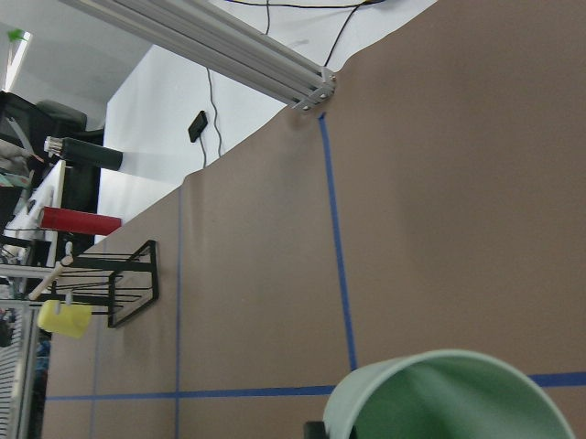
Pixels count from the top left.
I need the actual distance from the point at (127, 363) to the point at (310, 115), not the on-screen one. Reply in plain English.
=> The 3D distance between the point at (127, 363) and the point at (310, 115) comes to 0.624 metres.
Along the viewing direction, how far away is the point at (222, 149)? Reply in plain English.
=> The point at (222, 149) sits 0.931 metres from the camera.
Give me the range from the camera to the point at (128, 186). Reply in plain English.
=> Seen from the camera, the point at (128, 186) lies at a depth of 1.274 metres.
